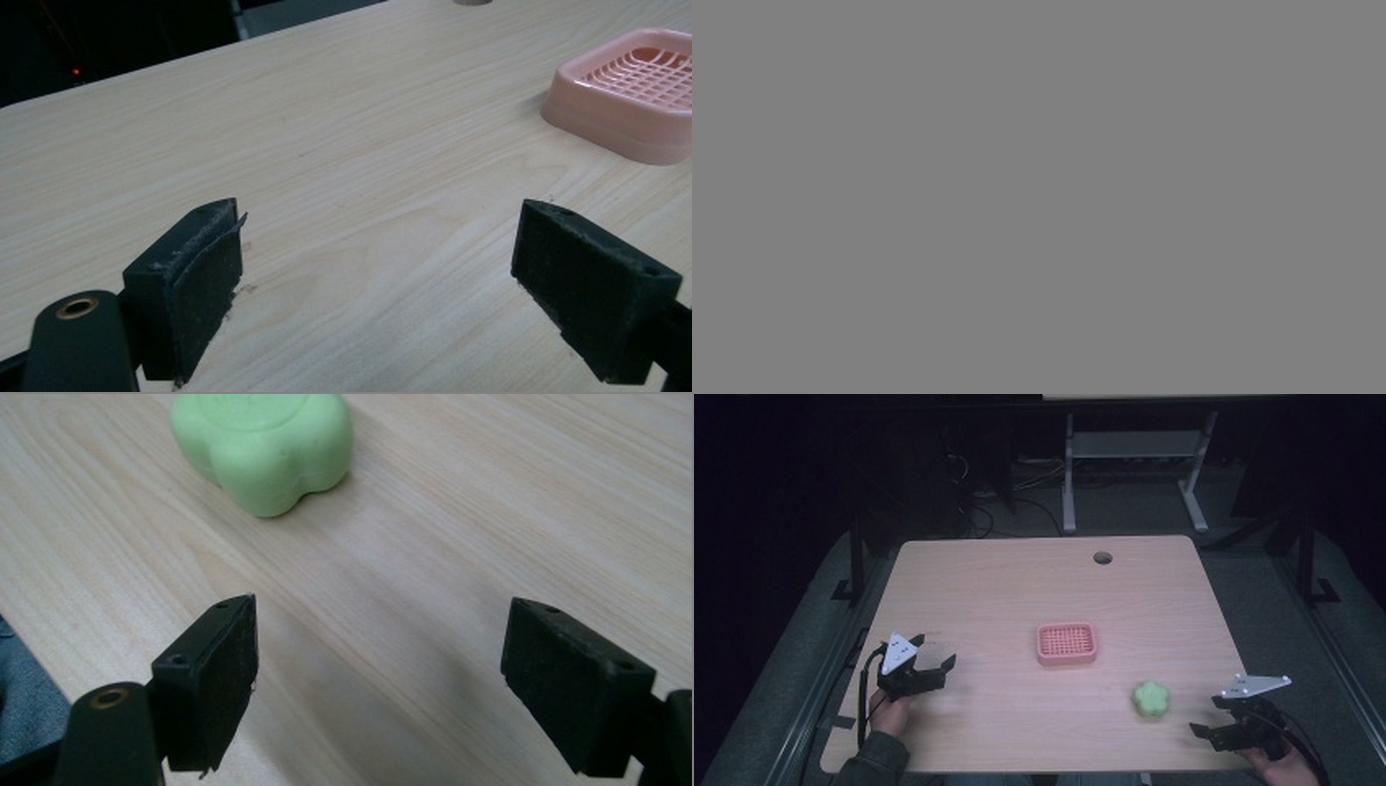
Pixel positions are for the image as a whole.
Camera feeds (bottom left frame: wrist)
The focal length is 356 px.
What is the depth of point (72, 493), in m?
0.15
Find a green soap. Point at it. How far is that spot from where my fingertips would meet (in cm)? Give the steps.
Where the fingertips would meet: at (373, 610), depth ≈ 11.2 cm
Green soap: at (266, 446), depth ≈ 11.5 cm
Forward = object depth - fingertip depth = 11.5 - 11.2 = 0.3 cm
Right of the fingertips ≈ -3.4 cm
Down from the fingertips ≈ -5.3 cm
Total distance = sqrt(forward^2 + right^2 + down^2) = sqrt(0.3^2 + (-3.4)^2 + (-5.3)^2) = 6.3 cm
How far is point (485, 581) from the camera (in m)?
0.13
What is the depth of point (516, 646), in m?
0.09
